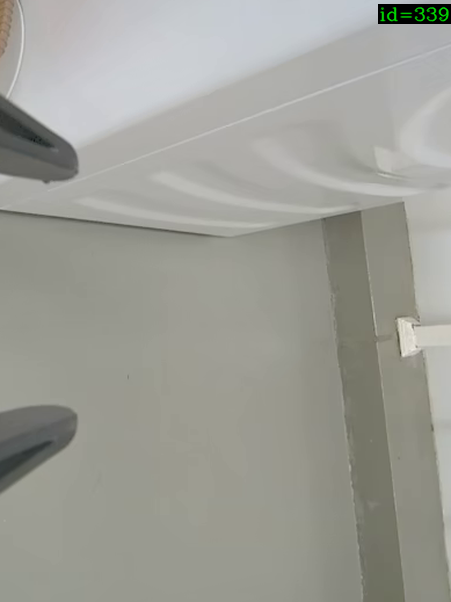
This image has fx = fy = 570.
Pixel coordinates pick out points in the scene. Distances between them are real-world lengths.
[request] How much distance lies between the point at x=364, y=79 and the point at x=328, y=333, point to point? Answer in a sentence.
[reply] They're about 77.9 centimetres apart.
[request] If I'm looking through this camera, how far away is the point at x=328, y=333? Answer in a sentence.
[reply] The depth is 106.9 centimetres.
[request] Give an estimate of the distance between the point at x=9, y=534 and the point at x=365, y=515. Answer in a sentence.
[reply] It's about 70.1 centimetres.
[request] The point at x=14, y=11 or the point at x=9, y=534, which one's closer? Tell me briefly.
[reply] Closer: the point at x=14, y=11
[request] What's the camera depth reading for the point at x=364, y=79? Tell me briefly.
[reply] 31.7 centimetres from the camera.
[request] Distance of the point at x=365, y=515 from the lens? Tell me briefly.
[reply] 102.1 centimetres from the camera.
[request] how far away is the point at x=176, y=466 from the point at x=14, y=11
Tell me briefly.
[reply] About 51.4 centimetres apart.
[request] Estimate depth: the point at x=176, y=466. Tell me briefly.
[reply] Looks like 68.7 centimetres.
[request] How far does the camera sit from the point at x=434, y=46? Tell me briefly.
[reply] Close to 29.0 centimetres.
